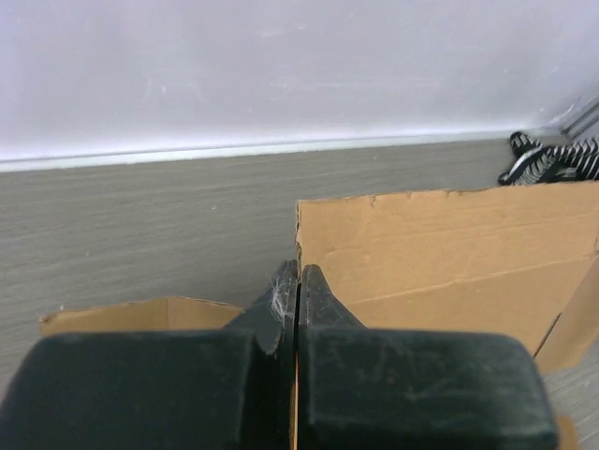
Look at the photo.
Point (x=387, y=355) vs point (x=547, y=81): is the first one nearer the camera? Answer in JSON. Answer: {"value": true}
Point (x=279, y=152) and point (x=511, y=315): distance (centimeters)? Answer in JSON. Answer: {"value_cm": 32.2}
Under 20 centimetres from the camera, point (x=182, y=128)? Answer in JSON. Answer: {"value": false}
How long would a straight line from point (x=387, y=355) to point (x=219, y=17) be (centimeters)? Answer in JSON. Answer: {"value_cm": 36.9}
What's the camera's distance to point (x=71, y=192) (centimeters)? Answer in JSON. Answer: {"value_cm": 37.6}
